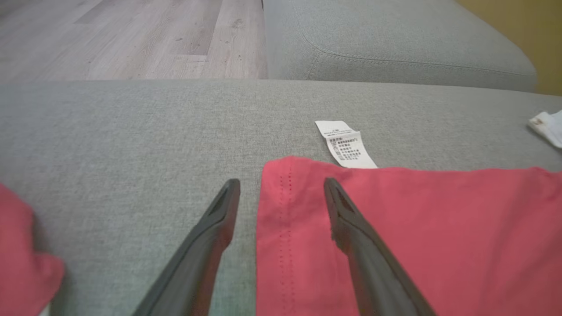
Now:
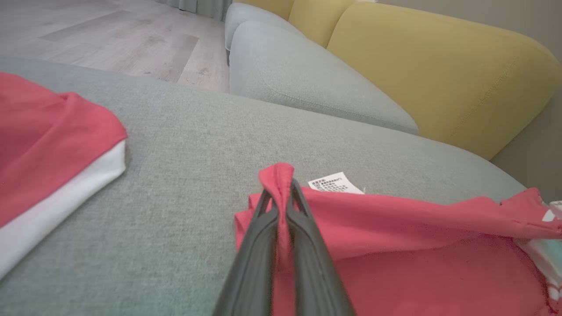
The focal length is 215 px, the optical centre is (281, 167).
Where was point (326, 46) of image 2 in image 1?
out of view
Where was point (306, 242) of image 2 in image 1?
on the gripper
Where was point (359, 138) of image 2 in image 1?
[473, 144]
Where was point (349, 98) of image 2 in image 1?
[433, 42]
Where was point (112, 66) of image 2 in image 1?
[144, 39]
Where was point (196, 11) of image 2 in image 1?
out of view
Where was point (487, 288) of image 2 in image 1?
out of view
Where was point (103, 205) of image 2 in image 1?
out of view
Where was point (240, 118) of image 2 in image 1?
[263, 149]
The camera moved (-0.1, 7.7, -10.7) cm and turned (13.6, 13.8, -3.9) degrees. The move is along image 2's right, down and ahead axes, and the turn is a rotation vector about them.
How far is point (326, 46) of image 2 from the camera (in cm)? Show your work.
In image 1: out of view, so can't triangulate
Estimated depth ≈ 150.7 cm
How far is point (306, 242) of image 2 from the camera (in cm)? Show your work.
In image 1: it moves with the camera, so can't triangulate
Estimated depth ≈ 6.9 cm
